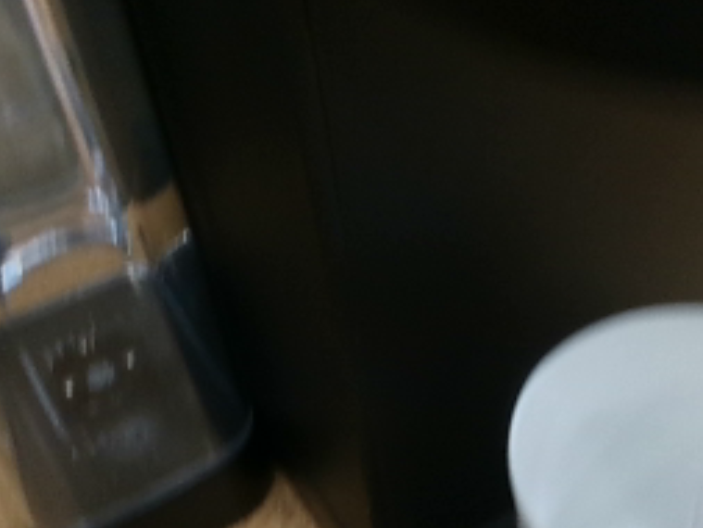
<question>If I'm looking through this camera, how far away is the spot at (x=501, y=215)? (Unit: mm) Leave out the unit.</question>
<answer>177</answer>
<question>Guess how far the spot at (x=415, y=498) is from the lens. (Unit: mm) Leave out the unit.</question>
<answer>215</answer>
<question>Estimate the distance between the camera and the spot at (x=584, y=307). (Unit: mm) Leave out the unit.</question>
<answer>208</answer>
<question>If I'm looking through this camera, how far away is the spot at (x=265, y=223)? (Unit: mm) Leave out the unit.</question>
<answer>187</answer>
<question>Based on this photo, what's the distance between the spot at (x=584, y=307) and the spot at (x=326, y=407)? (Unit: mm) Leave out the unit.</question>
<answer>68</answer>
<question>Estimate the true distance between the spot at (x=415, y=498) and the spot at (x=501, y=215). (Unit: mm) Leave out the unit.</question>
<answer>80</answer>
